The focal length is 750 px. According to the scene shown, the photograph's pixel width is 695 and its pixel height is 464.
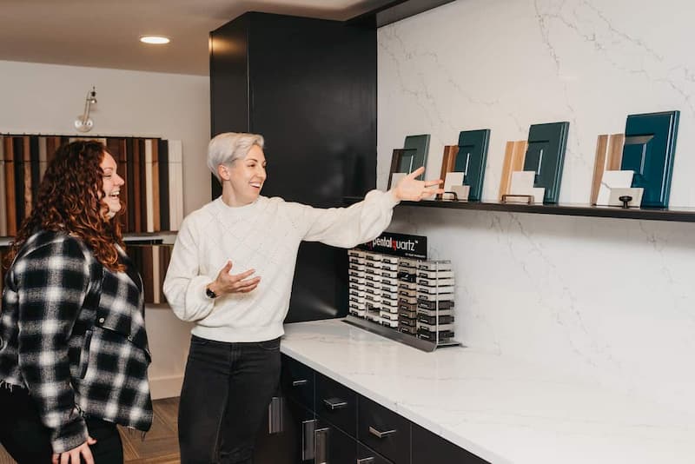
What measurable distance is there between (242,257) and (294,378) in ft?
1.83

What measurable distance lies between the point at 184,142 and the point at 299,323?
247 cm

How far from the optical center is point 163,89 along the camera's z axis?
17.6 ft

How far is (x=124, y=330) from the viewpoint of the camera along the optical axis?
6.78ft

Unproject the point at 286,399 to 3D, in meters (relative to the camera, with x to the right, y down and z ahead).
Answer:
(-0.25, 0.67, 3.01)

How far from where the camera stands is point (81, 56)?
15.1ft

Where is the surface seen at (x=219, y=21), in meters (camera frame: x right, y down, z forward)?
(-0.61, -1.01, 3.59)

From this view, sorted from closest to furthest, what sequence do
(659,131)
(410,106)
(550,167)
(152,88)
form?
(659,131) → (550,167) → (410,106) → (152,88)

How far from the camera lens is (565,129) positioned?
94.0 inches

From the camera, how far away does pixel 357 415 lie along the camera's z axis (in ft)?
8.19

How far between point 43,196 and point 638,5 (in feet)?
5.73

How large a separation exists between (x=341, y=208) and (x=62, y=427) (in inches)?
53.9

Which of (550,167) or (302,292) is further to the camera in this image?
(302,292)

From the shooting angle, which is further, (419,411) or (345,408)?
(345,408)

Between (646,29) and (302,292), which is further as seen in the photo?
(302,292)

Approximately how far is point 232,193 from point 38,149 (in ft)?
8.76

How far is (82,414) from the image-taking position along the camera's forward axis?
2033 millimetres

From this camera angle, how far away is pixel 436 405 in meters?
2.18

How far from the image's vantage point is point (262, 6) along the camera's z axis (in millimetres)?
3312

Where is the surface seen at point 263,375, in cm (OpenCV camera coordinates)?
(-31, 53, 278)

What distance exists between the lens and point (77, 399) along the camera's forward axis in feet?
6.65

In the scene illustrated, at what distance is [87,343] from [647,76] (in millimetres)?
1716

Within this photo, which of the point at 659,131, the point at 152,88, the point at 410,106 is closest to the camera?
the point at 659,131
